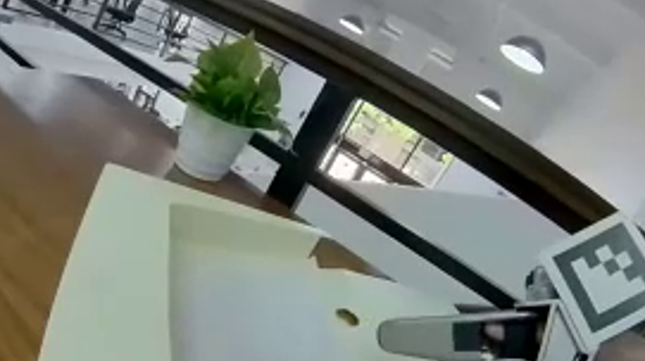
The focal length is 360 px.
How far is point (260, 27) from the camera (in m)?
0.582
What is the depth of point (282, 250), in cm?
40.1
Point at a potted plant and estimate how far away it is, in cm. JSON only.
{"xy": [236, 91], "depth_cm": 44.5}
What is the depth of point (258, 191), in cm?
57.5
